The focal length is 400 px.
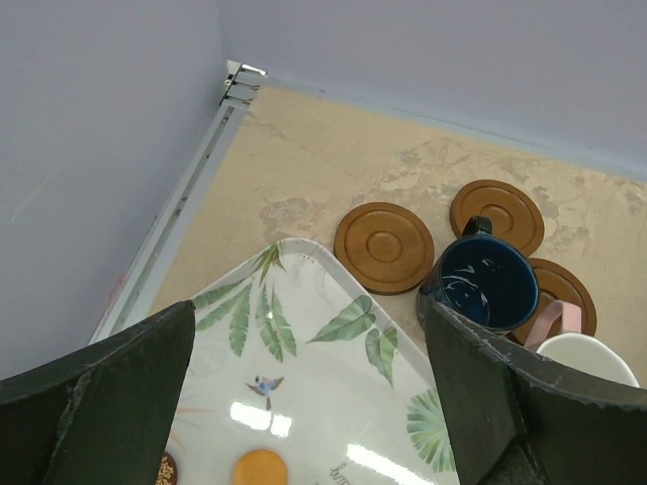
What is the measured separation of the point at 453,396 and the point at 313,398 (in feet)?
0.855

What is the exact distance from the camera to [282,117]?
1.687ft

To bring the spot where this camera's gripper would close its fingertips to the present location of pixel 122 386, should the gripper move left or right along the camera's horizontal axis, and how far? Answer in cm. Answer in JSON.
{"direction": "left", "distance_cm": 4.2}

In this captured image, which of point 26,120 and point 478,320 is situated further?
point 478,320

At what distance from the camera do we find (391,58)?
501 mm

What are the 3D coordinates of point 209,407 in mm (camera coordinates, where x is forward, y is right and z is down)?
(344, -105, 142)

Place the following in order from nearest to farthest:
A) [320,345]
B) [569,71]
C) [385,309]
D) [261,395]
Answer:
[261,395], [320,345], [385,309], [569,71]

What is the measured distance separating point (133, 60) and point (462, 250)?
1.168 feet

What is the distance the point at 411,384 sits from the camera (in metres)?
0.367

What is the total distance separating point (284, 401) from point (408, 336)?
0.136 metres

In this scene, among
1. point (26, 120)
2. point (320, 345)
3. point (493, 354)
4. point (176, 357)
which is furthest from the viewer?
point (320, 345)

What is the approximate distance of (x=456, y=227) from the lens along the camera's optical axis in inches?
17.65

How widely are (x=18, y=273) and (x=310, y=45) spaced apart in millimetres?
418

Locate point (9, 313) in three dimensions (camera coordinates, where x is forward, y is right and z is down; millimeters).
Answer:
(297, -244, 52)

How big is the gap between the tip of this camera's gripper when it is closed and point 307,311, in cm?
24.7

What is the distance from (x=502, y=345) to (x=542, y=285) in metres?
0.372

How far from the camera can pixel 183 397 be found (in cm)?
34.6

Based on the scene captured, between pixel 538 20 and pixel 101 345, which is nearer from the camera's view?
pixel 101 345

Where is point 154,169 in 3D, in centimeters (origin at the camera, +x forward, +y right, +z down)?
(44.2, -19.8, -8.6)

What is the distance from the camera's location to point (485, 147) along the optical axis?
522 mm

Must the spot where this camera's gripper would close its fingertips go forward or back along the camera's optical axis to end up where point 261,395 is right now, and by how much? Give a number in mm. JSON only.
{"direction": "forward", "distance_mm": 203}

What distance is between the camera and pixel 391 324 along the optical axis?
38.5cm

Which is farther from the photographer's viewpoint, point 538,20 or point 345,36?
point 345,36

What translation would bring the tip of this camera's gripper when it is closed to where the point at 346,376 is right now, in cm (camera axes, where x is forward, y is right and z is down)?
(21.7, 2.3, 9.7)

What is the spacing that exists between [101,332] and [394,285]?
300 millimetres

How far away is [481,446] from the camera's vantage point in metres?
0.096

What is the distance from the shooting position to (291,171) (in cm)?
47.5
